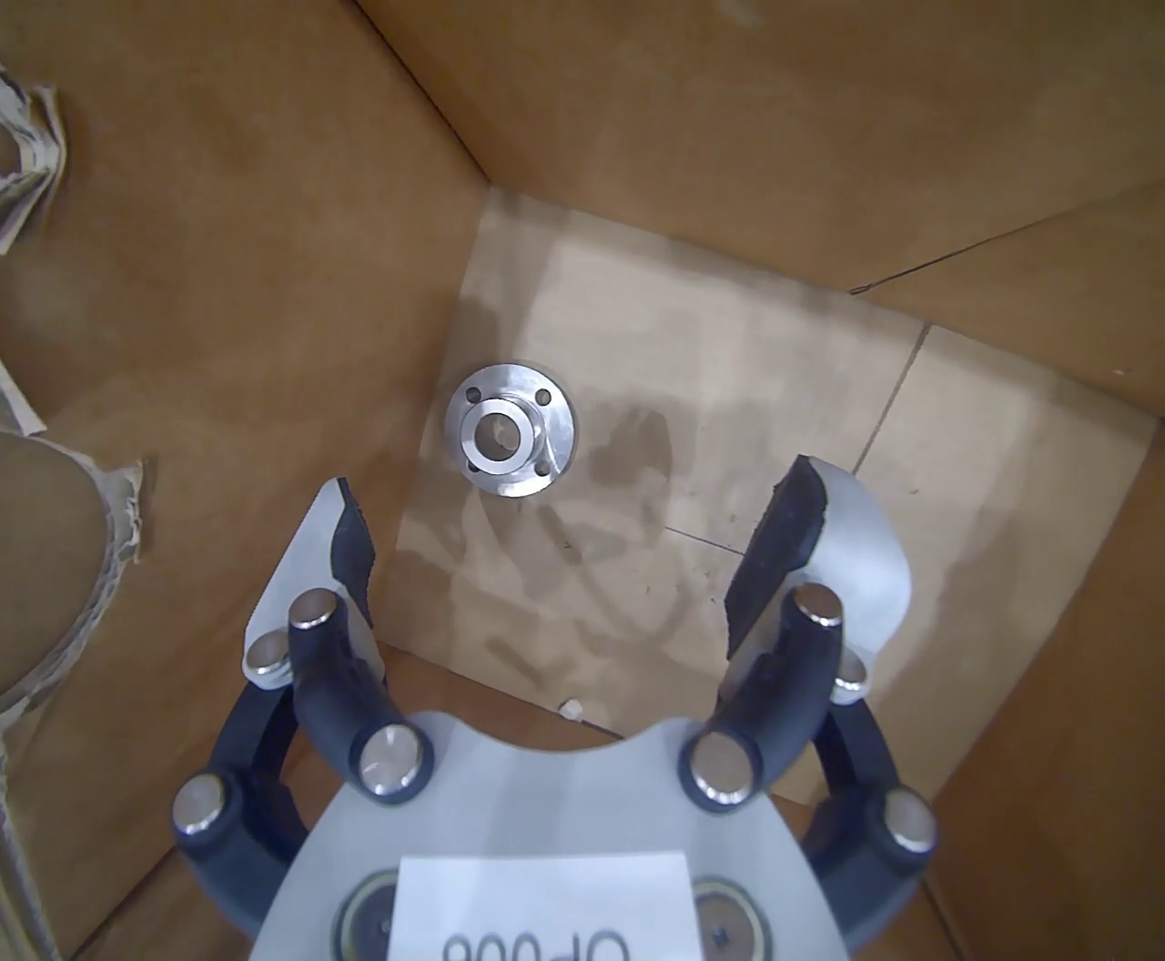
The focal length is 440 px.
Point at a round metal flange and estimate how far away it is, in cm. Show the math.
Location: (507, 419)
Edges: (510, 364), (510, 496)
Size in pixels = 496 − 364 = 132 px
True size ≈ 5.7 cm
Depth = focal length × true size / size in pixels = 440 × 5.7 / 132 = 19.0 cm
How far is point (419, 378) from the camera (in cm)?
17.2
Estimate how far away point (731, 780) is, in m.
0.05
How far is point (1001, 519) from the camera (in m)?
0.16
